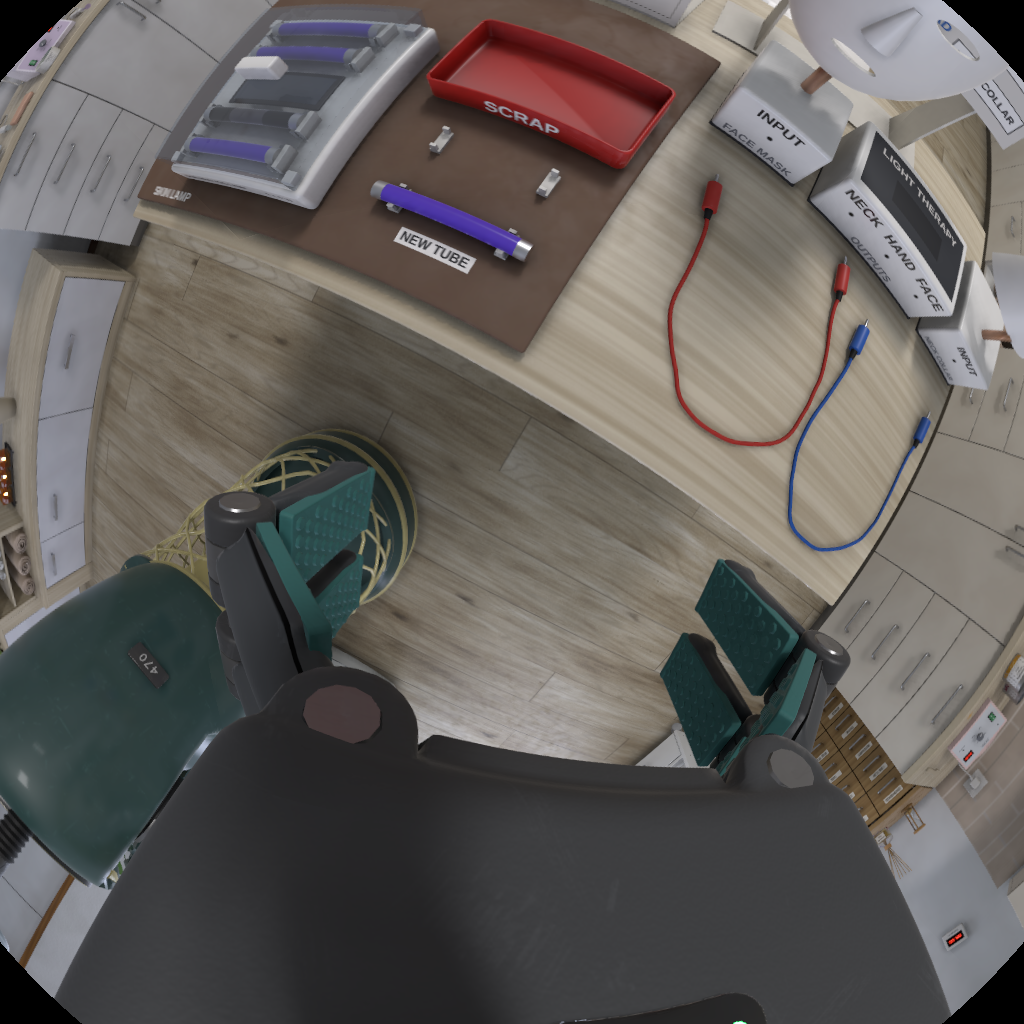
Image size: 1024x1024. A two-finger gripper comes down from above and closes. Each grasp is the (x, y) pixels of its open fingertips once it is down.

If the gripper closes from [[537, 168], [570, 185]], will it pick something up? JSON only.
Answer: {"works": true}

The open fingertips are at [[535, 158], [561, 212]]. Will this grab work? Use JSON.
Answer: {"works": true}

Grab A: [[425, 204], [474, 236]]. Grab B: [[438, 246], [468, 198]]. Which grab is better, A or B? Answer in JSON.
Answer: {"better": "B", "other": "too_narrow"}

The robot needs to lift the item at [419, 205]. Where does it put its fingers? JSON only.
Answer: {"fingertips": [[438, 238], [462, 202]]}

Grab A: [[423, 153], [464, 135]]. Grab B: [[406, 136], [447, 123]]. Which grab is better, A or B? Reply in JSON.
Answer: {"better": "A", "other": "misses"}

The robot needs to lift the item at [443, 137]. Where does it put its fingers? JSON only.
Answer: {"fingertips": [[412, 144], [473, 139]]}

